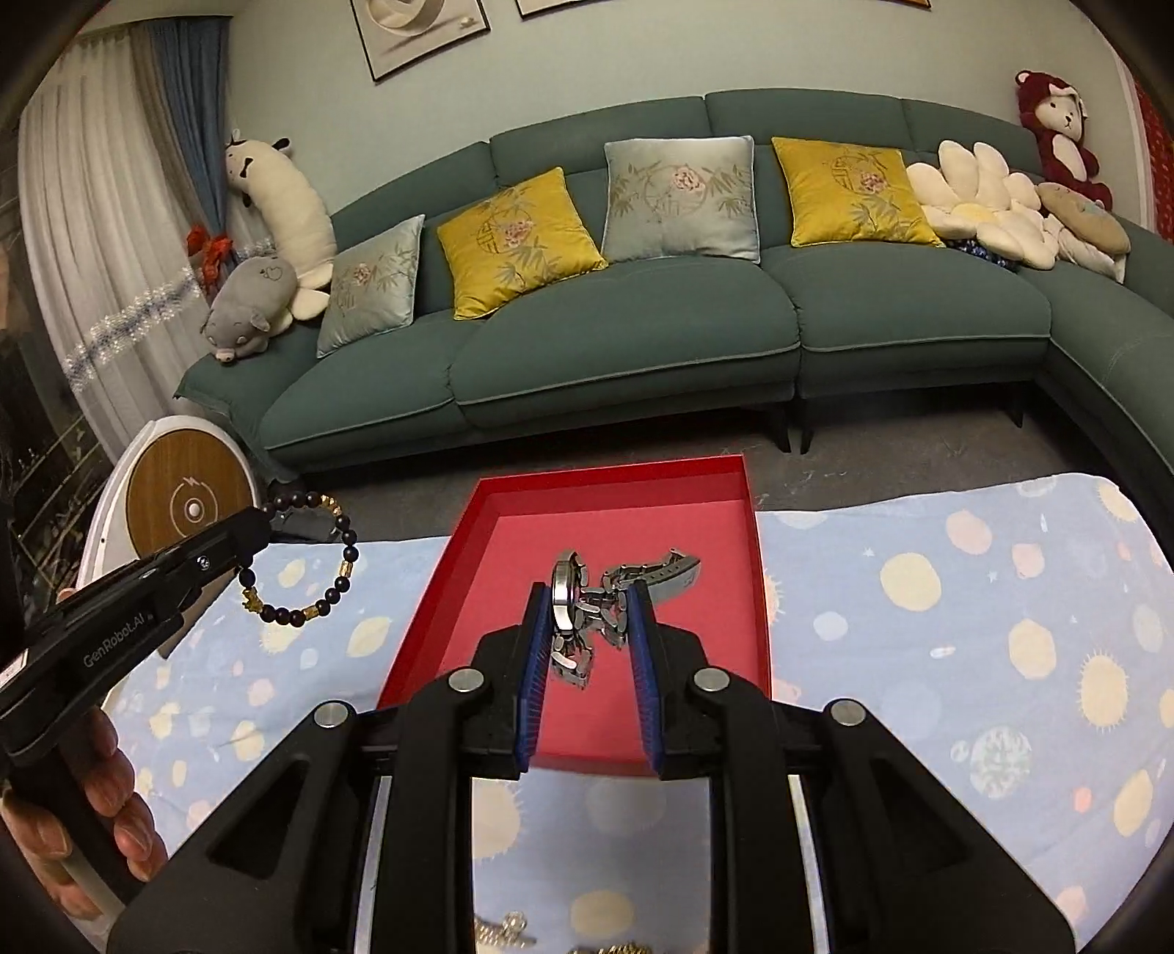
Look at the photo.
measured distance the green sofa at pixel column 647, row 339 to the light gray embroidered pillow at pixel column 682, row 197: 49.6 centimeters
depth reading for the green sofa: 79.8 centimeters
